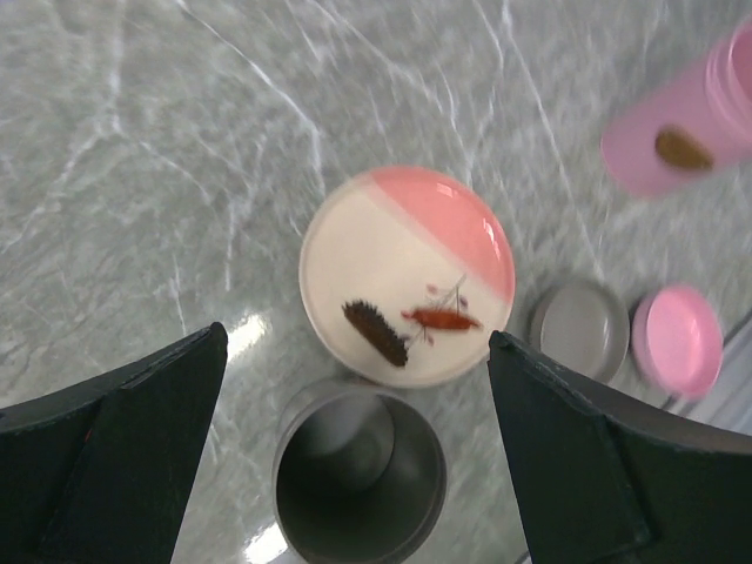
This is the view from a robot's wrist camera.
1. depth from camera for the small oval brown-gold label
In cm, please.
42.8 cm
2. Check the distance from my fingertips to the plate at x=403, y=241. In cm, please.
30.3 cm
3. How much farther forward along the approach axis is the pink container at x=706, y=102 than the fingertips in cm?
28.9 cm
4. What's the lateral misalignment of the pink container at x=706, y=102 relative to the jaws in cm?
28.5 cm to the right
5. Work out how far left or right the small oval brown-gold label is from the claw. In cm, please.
28.7 cm to the right
